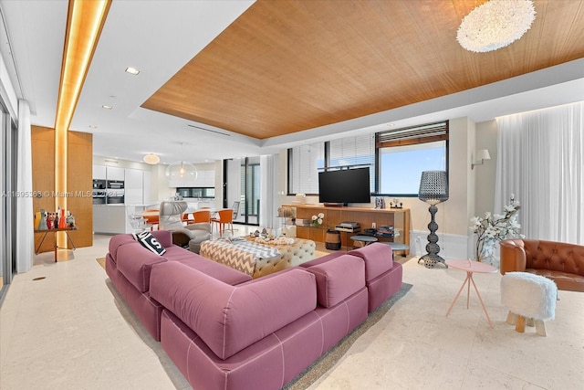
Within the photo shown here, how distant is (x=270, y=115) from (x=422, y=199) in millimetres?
3266

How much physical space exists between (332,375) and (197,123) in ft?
17.3

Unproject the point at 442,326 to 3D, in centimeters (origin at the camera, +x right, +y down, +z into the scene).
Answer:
(143, 125, 239)

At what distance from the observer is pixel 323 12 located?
7.14 ft

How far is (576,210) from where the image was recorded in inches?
150

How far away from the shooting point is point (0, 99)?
3.03 metres

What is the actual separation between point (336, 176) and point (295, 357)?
4825mm

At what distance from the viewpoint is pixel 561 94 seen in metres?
3.41

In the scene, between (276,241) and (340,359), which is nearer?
(340,359)

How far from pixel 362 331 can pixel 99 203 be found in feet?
33.8

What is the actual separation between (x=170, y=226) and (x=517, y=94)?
6.67 metres

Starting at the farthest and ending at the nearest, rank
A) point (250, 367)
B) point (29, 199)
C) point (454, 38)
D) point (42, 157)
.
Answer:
point (42, 157) > point (29, 199) > point (454, 38) > point (250, 367)

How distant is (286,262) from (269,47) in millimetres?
2732

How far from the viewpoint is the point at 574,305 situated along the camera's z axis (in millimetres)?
2836

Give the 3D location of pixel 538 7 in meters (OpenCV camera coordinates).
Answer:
(2.12, -1.61, 2.16)

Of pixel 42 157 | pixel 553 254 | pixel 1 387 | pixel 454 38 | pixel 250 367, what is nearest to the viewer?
pixel 250 367

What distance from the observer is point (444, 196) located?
4.21m

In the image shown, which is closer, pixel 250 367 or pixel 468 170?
pixel 250 367

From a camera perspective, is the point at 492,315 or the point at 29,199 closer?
the point at 492,315

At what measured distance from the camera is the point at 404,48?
273cm

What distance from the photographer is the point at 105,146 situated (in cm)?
730

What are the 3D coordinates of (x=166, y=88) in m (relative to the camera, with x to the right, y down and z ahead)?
(-1.89, -1.61, 3.78)

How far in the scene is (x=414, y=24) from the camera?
2336mm
